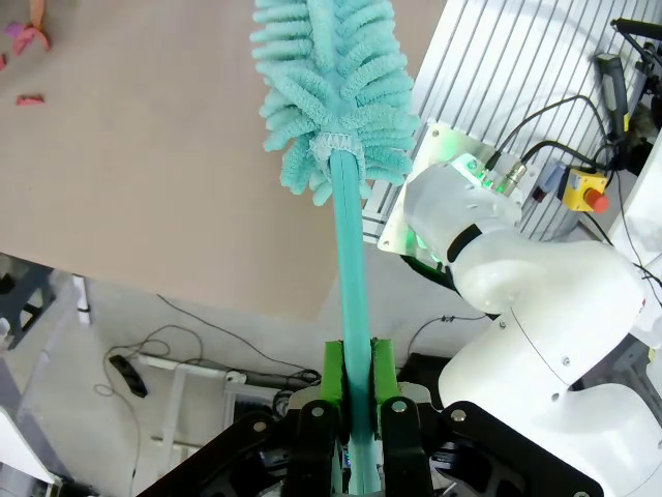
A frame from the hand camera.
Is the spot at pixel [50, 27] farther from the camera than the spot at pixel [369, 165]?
yes
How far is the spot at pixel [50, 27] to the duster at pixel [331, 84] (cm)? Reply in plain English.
They're about 41.4 centimeters apart.
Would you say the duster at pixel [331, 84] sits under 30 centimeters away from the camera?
yes
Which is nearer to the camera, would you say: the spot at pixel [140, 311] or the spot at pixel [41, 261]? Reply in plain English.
Looks like the spot at pixel [41, 261].
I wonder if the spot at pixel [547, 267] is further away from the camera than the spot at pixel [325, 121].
yes
